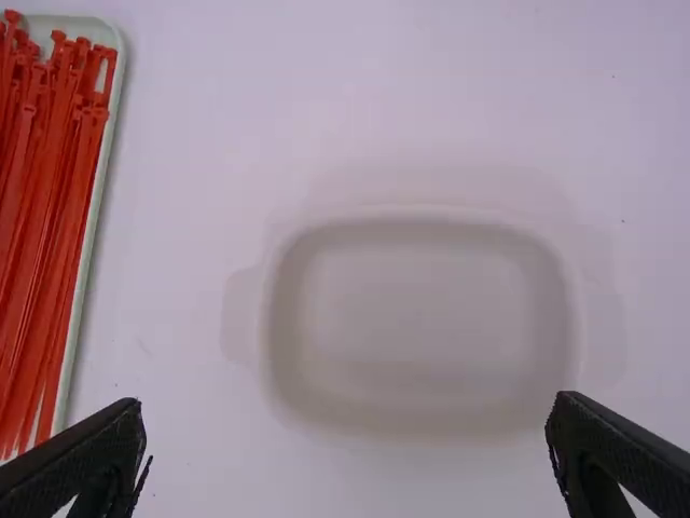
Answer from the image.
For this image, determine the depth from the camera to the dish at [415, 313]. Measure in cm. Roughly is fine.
29 centimetres.
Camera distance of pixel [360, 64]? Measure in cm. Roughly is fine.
32 centimetres.
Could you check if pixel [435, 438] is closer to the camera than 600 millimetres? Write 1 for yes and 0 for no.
1
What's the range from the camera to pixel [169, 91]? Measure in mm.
331 millimetres.
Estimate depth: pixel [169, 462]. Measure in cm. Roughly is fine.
30 centimetres.
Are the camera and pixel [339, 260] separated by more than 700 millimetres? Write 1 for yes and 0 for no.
0
